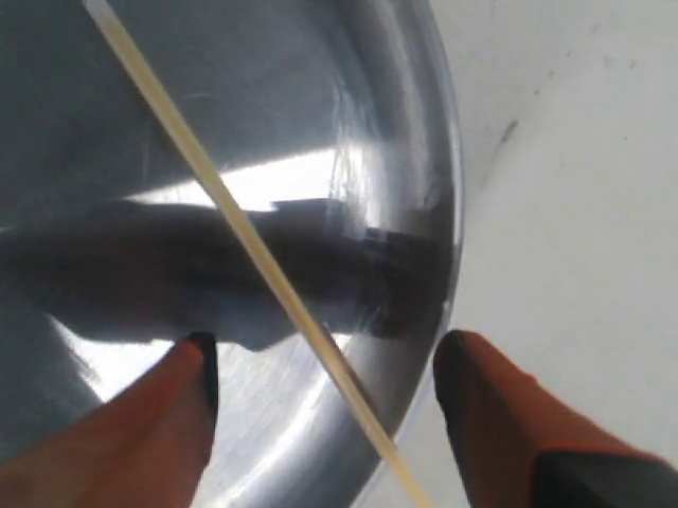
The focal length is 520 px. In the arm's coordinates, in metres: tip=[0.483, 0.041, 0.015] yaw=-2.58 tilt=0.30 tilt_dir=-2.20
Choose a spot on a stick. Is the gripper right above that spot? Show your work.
Stick: at (228, 207)
Spot straight below the gripper: (303, 316)
Gap right in the image ≈ -0.020 m
Gap up in the image ≈ 0.032 m
Image right, in the arm's axes = (cos(yaw), sin(yaw)) = (cos(-2.58), sin(-2.58)) = (-0.846, -0.533)
Image up, in the arm's axes = (-sin(yaw), cos(yaw)) = (0.533, -0.846)
Move = gap right * image right + gap up * image up = -0.020 * (-0.846, -0.533) + 0.032 * (0.533, -0.846) = (0.034, -0.016) m
Target = tip + move = (0.483, 0.041) + (0.034, -0.016) = (0.517, 0.025) m
Length of the move = sqrt(0.034^2 + (-0.016)^2) = 0.038 m
Lined up (within 0.02 m)? 0.038 >= 0.02, so no
